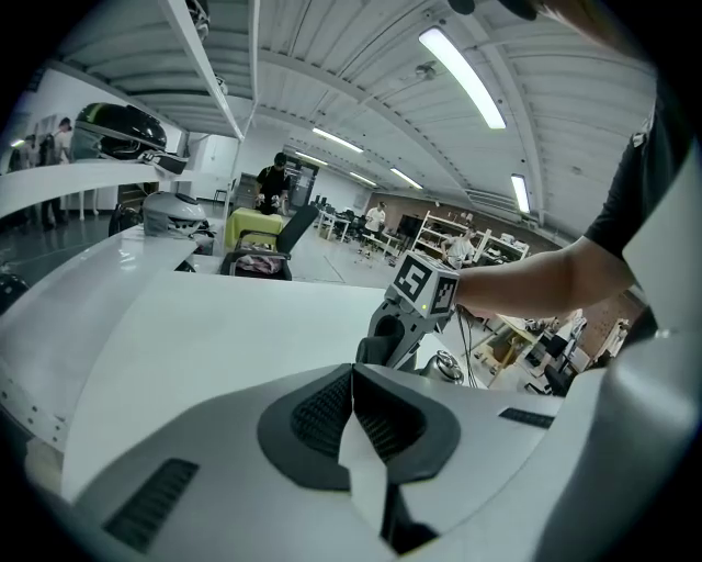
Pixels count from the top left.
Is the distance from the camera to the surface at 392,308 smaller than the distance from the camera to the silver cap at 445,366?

No

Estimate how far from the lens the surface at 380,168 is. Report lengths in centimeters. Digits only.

457.9

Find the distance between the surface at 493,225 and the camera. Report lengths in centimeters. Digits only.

323.9

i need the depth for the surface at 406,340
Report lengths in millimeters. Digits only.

243

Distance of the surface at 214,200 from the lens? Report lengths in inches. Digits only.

142.8

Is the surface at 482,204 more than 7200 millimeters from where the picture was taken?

No

